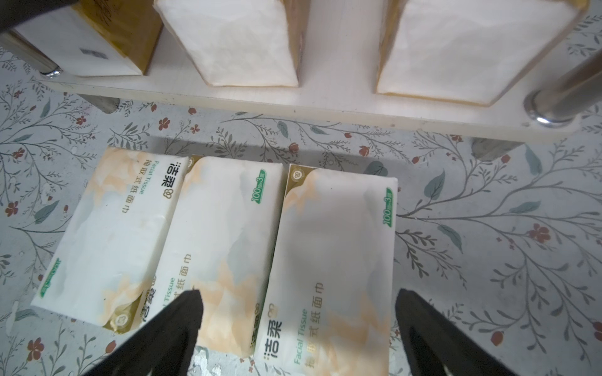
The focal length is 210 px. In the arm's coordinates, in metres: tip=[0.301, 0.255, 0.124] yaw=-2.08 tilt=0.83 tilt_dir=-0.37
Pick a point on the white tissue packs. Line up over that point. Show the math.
White tissue packs: pixel (335, 243)
Where the gripper would land: (310, 292)
Error right in the picture ≈ 0.019 m
Error up in the picture ≈ 0.030 m
Picture right, in the arm's axes = (cos(yaw), sin(yaw)) = (cos(-2.08), sin(-2.08)) = (-0.487, -0.873)
Picture up, in the arm's axes = (-sin(yaw), cos(yaw)) = (0.873, -0.487)
Move = error right × picture right + error up × picture up = 0.019 × (-0.487, -0.873) + 0.030 × (0.873, -0.487) = (0.017, -0.031) m
New position = tip + move = (0.301, 0.255) + (0.017, -0.031) = (0.318, 0.224) m
Distance to move = √(0.017² + (-0.031)²) = 0.035 m
Lined up before the move (within 0.02 m)? 0.035 ≥ 0.02, so no
